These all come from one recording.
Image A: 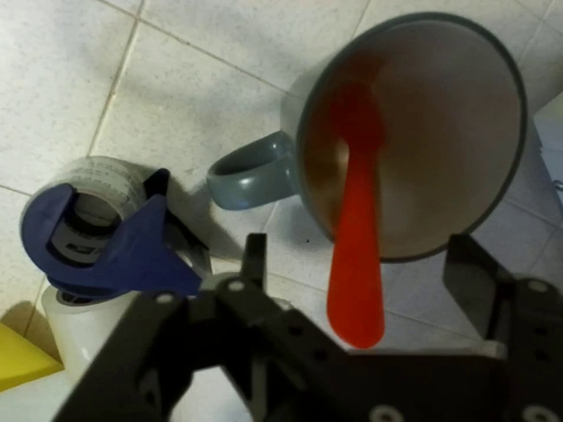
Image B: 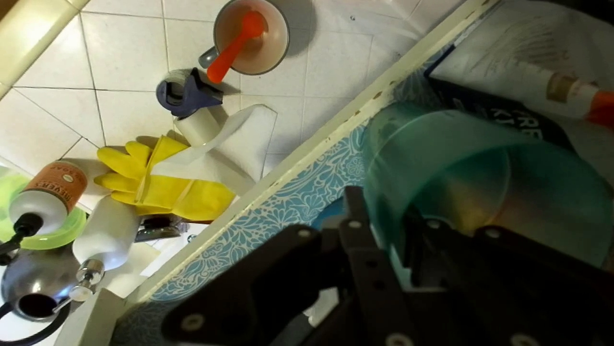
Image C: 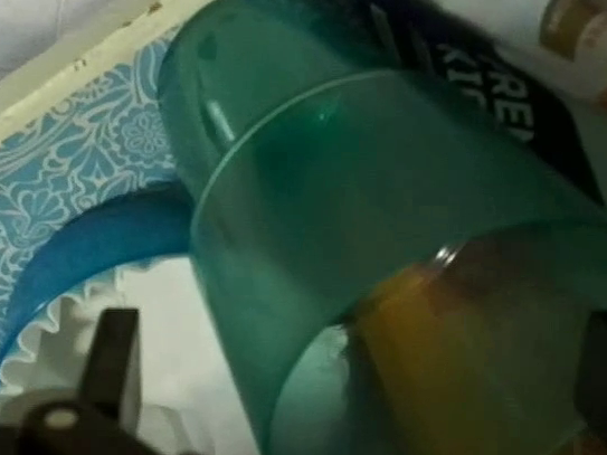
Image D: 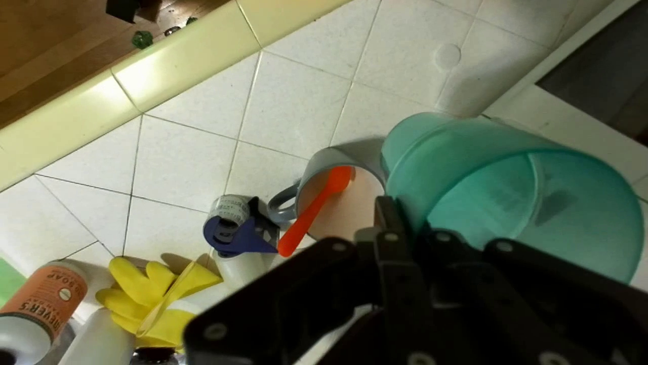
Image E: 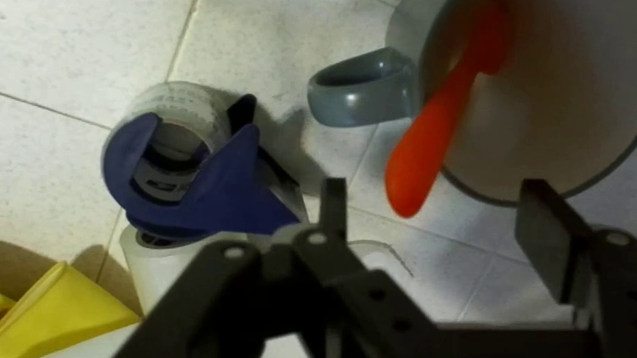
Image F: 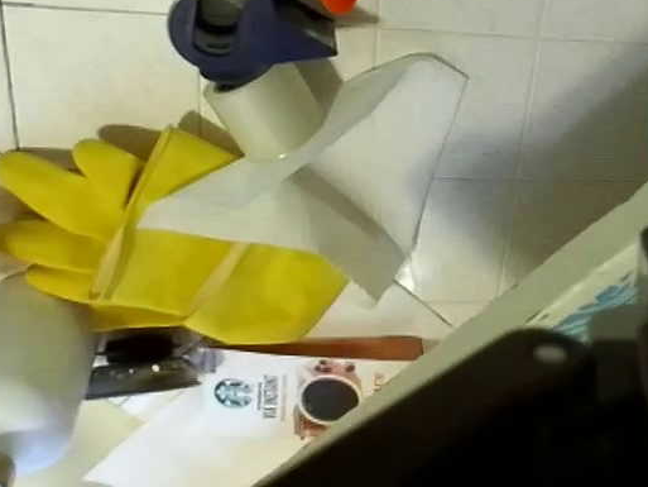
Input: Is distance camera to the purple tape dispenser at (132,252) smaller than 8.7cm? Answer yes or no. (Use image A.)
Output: no
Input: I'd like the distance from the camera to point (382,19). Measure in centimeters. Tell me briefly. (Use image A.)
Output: Estimated at 24.8cm.
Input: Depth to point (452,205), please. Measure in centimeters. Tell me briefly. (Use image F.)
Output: That's 66.9cm.
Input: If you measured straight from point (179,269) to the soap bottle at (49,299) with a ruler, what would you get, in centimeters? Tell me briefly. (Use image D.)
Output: Roughly 14.7cm.
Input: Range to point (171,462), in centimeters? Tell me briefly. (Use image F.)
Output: It's about 77.3cm away.
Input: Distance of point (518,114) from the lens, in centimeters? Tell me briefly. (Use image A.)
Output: 17.5cm or so.
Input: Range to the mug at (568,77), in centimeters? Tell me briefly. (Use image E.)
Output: 21.7cm, roughly.
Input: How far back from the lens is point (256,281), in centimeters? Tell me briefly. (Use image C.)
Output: Close to 16.2cm.
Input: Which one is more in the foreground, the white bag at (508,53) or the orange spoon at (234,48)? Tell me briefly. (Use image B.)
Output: I'd say the white bag.
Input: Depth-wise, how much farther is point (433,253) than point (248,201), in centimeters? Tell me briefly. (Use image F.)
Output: Just about 12.1cm.
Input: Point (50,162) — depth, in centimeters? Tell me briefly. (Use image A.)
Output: It's about 22.9cm away.
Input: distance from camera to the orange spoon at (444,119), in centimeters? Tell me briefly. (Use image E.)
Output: That's 16.6cm.
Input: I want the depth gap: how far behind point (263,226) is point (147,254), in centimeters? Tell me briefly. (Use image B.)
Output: My estimate is 41.2cm.
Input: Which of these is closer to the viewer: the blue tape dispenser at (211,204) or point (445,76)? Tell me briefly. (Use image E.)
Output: Point (445,76), by the look of it.
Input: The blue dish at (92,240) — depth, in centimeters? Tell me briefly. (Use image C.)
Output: Around 25.4cm.
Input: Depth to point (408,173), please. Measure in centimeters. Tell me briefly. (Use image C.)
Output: I'd say 15.8cm.
